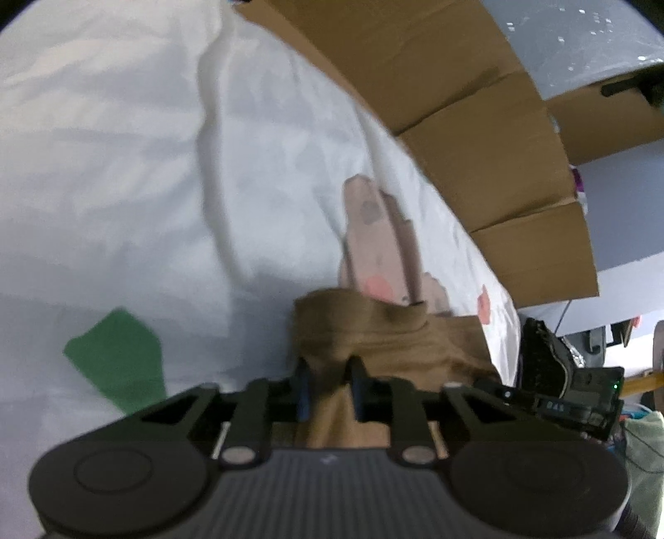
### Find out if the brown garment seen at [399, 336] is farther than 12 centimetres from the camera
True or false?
true

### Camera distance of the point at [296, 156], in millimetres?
Maybe 191 millimetres.

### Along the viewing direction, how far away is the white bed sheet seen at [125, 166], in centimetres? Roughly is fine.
About 10 centimetres.

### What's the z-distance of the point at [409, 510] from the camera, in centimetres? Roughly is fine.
4 centimetres from the camera.

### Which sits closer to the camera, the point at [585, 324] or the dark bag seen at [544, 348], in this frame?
The dark bag seen at [544, 348] is nearer.

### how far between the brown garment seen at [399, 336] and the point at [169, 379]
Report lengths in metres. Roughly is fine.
I get 0.13 metres.

